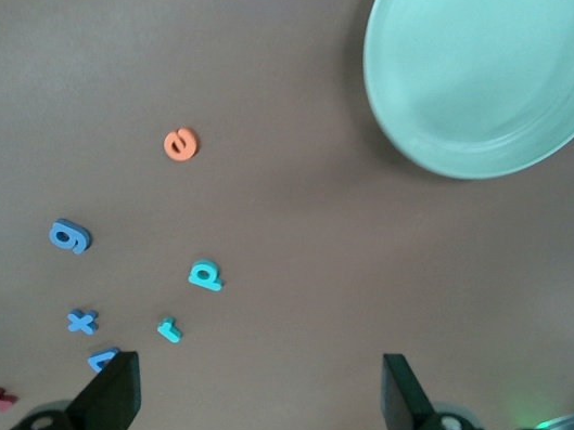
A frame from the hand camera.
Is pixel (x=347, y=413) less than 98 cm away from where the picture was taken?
Yes

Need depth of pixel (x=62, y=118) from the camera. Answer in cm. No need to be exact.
34 cm

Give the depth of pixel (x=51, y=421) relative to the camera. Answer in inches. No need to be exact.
4 in

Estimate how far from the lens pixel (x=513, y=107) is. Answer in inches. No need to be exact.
13 in

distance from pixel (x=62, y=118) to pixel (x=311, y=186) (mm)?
215 mm

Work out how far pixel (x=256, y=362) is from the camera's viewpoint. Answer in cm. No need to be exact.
45 cm

